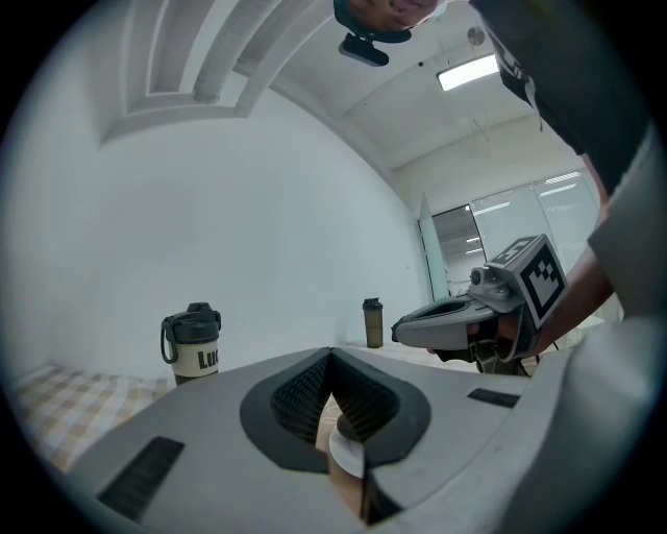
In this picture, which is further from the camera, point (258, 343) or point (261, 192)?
point (261, 192)

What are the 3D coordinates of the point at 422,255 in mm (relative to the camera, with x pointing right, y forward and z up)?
(1329, 2181, 182)

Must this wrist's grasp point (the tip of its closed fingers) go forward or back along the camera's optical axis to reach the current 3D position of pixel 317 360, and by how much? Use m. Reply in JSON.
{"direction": "back", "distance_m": 0.023}

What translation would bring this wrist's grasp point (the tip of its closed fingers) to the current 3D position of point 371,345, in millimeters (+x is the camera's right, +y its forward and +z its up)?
(153, 519, -287)

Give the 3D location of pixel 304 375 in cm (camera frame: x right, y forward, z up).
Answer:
(-1.5, 7.0, -5.6)

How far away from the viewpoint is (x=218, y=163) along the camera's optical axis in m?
0.452

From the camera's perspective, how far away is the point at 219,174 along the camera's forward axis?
454mm

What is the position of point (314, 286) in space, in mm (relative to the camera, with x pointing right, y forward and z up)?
(-88, 677, -84)

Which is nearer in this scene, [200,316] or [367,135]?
[200,316]

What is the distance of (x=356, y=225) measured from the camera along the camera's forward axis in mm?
1028

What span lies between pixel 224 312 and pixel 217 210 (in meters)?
0.337

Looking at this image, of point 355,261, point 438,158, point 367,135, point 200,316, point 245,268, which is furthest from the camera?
point 438,158

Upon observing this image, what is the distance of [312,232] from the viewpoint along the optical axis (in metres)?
0.734

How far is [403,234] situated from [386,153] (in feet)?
5.181

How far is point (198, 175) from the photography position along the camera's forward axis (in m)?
0.398

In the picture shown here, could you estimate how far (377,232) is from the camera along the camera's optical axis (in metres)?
1.241

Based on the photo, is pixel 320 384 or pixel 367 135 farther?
pixel 367 135

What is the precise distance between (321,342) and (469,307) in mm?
612

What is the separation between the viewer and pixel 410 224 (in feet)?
6.790

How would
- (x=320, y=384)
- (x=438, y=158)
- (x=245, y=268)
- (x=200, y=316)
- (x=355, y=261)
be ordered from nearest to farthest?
(x=320, y=384) → (x=200, y=316) → (x=245, y=268) → (x=355, y=261) → (x=438, y=158)

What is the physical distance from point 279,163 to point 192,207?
465 mm

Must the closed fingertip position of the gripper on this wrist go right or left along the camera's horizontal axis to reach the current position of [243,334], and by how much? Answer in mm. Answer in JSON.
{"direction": "left", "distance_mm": 295}

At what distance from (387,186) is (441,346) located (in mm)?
1986

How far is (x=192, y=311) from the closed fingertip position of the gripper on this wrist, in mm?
250

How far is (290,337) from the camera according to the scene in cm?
54.7

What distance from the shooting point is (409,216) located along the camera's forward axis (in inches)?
84.50

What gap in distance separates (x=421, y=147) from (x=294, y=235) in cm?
290.7
